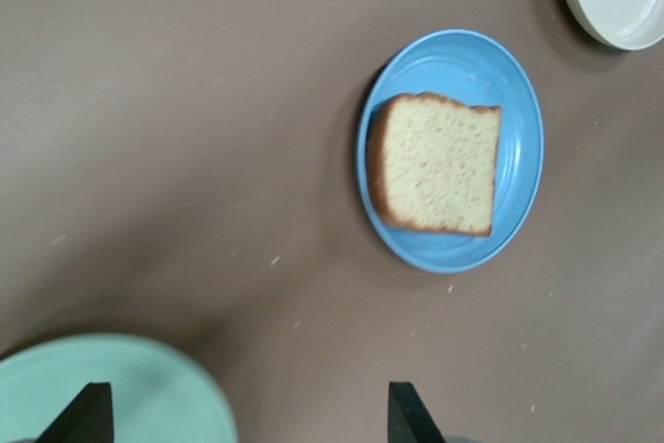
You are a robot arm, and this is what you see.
gripper to the blue plate seen at <459, 64>: go left or go right? right
right shift needed to reach the bread slice seen at <431, 150>? yes
Tell me whether the jaws would still fall short of the blue plate seen at <459, 64> once pushed 7 in along their axis. yes
Quick check: fingertips to the bread slice seen at <431, 150>, along the approach axis, how far? Measure in inches. 8.2 in
What's the vertical misalignment between the gripper heading and the blue plate seen at <459, 64>, seen in the wrist cam? Measure in inches. up 6.7 in
